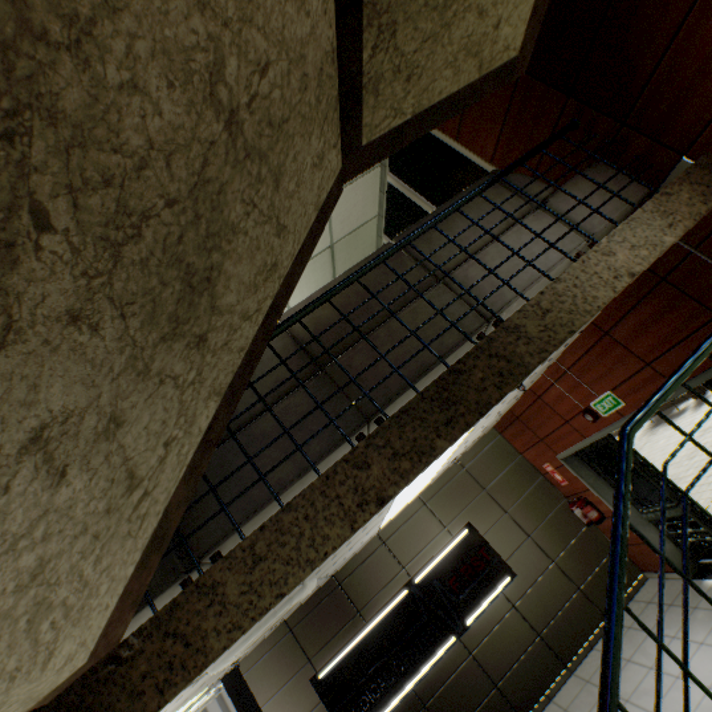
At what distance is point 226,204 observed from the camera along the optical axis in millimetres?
1616

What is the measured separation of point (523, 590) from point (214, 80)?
8.24m

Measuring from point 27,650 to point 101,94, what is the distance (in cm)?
162

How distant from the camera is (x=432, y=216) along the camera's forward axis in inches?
130

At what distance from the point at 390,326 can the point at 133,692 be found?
221 centimetres

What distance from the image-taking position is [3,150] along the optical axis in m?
0.79

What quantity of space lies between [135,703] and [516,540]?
7137mm

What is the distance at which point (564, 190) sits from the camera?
326 centimetres

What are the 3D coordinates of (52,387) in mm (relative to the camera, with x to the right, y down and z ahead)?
(-801, 82, 1089)

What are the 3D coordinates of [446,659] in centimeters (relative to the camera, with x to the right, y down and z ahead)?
(138, 468, 687)

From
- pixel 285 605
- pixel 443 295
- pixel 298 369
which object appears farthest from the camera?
pixel 285 605

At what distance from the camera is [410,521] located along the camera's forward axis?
25.3 ft

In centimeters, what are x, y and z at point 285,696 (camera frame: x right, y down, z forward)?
(-108, 515, 666)

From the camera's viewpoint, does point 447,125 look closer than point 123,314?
No

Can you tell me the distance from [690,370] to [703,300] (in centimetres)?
201

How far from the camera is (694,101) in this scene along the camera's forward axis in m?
2.92

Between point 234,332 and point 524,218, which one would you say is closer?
point 234,332

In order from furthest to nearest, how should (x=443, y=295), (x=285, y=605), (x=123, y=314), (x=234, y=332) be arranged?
(x=285, y=605) → (x=443, y=295) → (x=234, y=332) → (x=123, y=314)

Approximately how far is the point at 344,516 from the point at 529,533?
268 inches

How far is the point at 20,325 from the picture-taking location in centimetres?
95

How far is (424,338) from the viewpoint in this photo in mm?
2809

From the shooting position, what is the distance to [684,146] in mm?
3126

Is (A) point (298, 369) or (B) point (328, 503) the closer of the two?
(B) point (328, 503)
